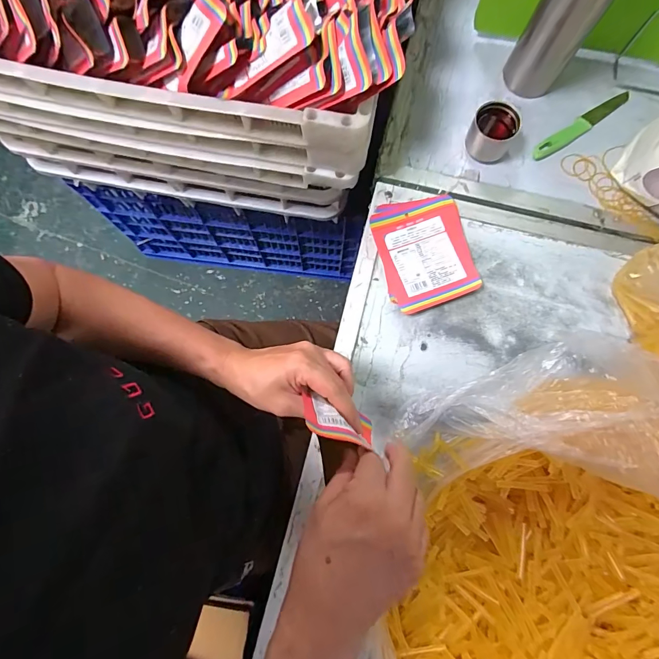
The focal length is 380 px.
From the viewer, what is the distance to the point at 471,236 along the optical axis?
526 mm

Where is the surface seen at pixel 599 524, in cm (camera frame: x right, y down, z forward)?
(28.6, 20.7, 40.0)

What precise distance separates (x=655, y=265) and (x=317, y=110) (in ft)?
1.521

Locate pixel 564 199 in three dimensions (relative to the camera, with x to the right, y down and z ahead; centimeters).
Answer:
(33.1, -18.3, 53.4)

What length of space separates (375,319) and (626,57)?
0.541 metres

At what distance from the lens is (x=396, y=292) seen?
49.8 cm

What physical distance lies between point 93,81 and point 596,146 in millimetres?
671

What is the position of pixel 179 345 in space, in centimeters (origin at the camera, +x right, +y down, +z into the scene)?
(-14.9, 1.6, 37.5)

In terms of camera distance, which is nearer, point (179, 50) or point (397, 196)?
point (179, 50)

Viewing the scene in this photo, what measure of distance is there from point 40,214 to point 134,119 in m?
0.989

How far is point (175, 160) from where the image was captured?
1.853 ft

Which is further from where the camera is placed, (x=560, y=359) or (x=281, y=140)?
(x=281, y=140)

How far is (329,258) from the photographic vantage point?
40.19 inches

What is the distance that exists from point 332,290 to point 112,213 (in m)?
0.610

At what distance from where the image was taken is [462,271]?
499mm

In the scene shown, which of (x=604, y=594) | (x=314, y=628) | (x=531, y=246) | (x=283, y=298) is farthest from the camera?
(x=283, y=298)

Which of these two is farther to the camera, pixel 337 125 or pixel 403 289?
pixel 403 289

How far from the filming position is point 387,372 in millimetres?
489

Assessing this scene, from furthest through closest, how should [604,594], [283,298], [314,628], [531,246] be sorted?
[283,298] > [531,246] > [604,594] > [314,628]

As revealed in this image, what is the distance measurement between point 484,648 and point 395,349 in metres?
0.327

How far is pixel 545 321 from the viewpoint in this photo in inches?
19.67

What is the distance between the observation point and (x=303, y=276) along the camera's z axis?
1168mm

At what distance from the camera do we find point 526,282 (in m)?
0.511
